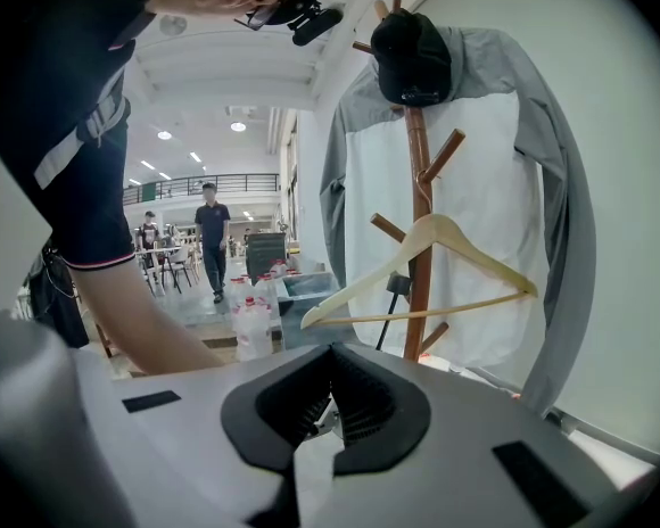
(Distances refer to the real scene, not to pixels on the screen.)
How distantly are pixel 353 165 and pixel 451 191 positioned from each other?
0.739ft

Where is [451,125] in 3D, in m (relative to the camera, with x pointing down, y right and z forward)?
(-0.245, 0.214, 0.215)

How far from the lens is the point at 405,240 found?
24.0cm

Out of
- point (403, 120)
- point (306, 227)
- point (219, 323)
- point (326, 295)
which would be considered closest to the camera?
point (403, 120)

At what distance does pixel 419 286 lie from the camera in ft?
0.854

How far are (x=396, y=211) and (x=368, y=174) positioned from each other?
108 mm

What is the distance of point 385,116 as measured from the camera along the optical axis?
1.031 feet

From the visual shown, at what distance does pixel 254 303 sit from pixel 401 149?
4.363ft

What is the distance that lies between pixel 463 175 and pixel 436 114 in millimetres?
134

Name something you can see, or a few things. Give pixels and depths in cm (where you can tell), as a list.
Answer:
- person [211, 240]
- coat rack [420, 279]: 25.7 cm
- hanger [434, 247]
- grey-and-white jacket [502, 194]
- black cap [412, 58]

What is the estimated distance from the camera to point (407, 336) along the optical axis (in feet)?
0.957

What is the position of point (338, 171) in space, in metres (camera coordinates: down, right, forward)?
(-0.234, 0.021, 0.402)

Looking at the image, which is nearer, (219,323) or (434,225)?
(434,225)

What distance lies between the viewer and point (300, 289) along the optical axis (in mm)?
1130

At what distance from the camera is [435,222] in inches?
8.89

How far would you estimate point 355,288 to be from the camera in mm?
254

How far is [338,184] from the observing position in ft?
1.340

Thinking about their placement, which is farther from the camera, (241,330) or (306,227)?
(306,227)
